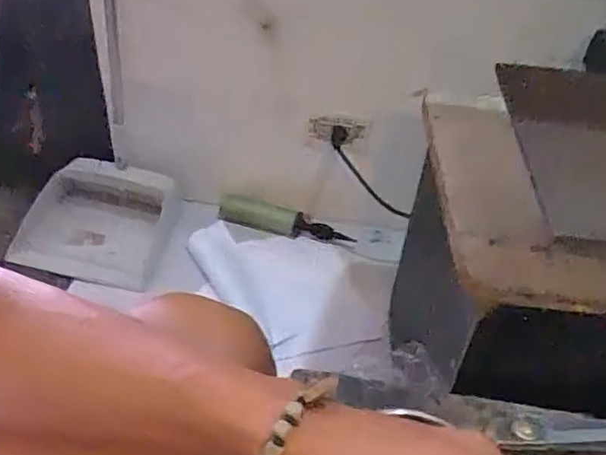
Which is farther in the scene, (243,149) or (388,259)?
(243,149)

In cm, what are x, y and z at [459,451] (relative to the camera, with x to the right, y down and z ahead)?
(6.9, 9.9, 26.9)

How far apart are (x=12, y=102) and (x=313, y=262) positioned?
687mm

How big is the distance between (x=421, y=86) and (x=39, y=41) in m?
0.692

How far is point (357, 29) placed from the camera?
835 mm

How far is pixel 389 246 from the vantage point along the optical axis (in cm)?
117.6

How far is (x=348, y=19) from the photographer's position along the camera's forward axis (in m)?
0.806

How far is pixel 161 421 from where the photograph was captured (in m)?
0.307

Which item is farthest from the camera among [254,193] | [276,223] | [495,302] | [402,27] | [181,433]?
[254,193]

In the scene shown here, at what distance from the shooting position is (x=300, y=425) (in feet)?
0.927

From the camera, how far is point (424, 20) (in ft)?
2.626

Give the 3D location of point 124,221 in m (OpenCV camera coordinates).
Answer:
(-0.343, -0.011, 1.153)

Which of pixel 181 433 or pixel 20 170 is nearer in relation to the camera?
pixel 181 433

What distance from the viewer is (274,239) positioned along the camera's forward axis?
119.4 centimetres

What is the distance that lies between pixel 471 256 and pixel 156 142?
96.0 cm

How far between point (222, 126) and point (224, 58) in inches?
7.51

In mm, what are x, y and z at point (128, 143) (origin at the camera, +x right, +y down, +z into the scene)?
(-416, -200, 1426)

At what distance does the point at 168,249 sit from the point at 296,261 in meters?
0.247

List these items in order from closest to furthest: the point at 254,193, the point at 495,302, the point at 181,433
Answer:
the point at 181,433
the point at 495,302
the point at 254,193

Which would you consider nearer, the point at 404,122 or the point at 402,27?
the point at 402,27

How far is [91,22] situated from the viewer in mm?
1015

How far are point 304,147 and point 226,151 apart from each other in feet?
0.710

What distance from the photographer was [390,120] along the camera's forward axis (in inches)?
42.80
